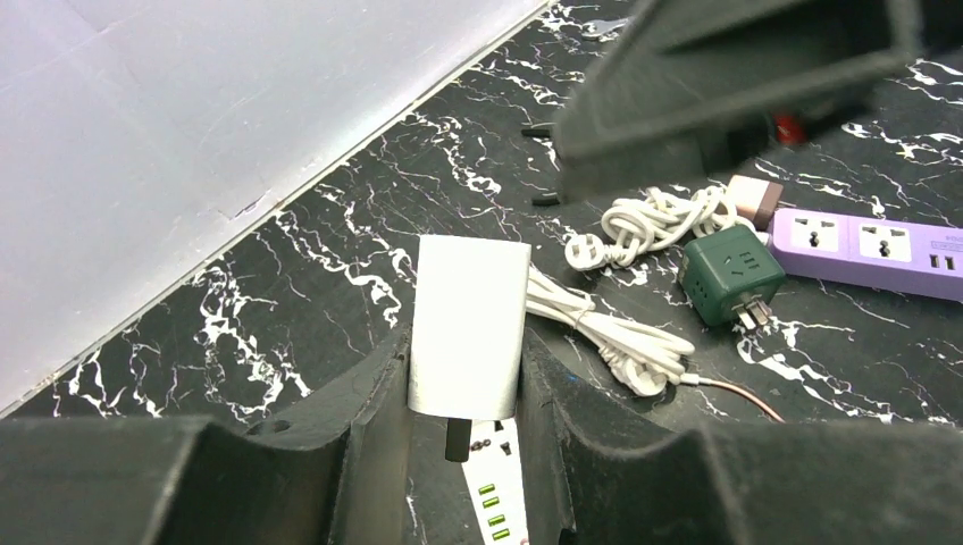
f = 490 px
**Estimate the power strip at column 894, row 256's position minus the fingertip point, component-wise along the camera axes x right, y down, z forward, in millimetres.**
340, -35, 238

**In millimetres, how far is the white charger plug from the fingertips along x, y and z, given camera axes x right, y down, z forward? Positive values mean it lies in that axis's positive direction from the fingertips.**
2, -19, -40

